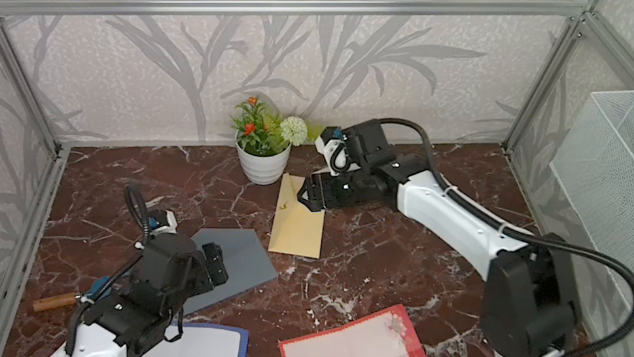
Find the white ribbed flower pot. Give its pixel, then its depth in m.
(270, 169), 1.096 m
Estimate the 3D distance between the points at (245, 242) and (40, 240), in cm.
45.2
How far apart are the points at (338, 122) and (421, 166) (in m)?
0.556
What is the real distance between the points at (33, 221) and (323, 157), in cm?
70.9
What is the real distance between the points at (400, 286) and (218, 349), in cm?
38.5
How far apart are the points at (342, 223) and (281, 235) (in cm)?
14.2
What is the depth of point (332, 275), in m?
0.993
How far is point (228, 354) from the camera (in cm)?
88.5
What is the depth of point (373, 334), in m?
0.898
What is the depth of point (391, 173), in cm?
68.2
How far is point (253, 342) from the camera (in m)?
0.903
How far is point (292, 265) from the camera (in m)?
1.009
